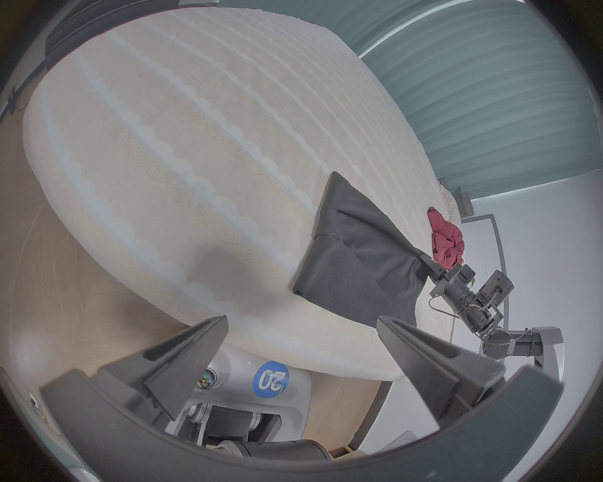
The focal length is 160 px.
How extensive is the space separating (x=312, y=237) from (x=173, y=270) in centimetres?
15.3

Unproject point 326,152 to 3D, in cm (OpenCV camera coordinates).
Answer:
(4.2, -14.6, 24.7)

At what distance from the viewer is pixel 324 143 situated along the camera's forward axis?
247 millimetres

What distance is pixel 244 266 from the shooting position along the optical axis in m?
0.15

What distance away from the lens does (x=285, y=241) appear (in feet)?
0.59

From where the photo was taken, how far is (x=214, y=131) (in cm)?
14.5

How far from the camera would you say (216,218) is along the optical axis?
0.460 feet

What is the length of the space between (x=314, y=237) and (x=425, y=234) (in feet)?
1.83

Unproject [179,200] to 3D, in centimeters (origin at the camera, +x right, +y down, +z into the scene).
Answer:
(-10.8, -3.7, 12.2)

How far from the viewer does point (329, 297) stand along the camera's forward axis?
0.19 m

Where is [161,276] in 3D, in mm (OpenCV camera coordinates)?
(-115, 29, 107)

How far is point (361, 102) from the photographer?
39.9 centimetres

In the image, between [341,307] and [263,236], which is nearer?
[263,236]

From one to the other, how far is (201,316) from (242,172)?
14.7 cm

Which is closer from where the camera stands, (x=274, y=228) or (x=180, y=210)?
(x=180, y=210)

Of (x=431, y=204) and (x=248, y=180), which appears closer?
(x=248, y=180)

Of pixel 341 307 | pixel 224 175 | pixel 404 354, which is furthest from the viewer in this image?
pixel 341 307

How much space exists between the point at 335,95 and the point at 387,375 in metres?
0.69

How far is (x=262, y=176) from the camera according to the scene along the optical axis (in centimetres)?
17.4

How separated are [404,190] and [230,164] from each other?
0.51 metres

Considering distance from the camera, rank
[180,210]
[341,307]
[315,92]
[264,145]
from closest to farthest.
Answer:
[180,210], [264,145], [341,307], [315,92]

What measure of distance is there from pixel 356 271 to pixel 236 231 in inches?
6.43

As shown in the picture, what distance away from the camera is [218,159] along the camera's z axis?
146mm
